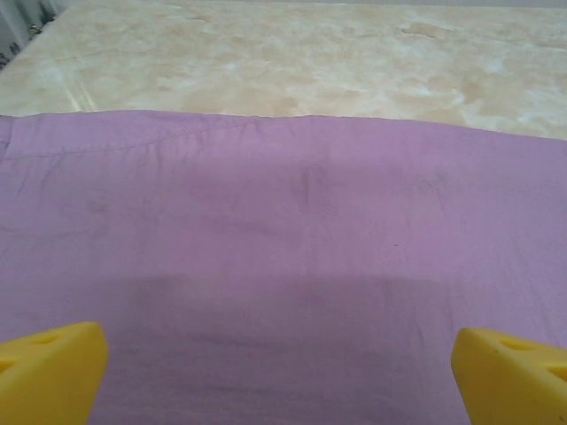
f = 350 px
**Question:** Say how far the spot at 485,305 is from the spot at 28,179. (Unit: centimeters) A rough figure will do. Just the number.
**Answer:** 26

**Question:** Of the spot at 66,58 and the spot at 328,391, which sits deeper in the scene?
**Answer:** spot at 66,58

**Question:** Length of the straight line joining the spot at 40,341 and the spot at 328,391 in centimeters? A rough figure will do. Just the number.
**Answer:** 10

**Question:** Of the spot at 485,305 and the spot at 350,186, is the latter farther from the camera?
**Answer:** yes

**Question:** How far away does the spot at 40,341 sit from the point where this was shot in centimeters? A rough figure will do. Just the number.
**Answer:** 8

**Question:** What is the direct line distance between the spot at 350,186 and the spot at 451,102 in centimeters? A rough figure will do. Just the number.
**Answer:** 12

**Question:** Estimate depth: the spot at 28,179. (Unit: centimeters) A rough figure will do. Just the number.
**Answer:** 21

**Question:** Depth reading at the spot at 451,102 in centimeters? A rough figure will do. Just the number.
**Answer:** 26

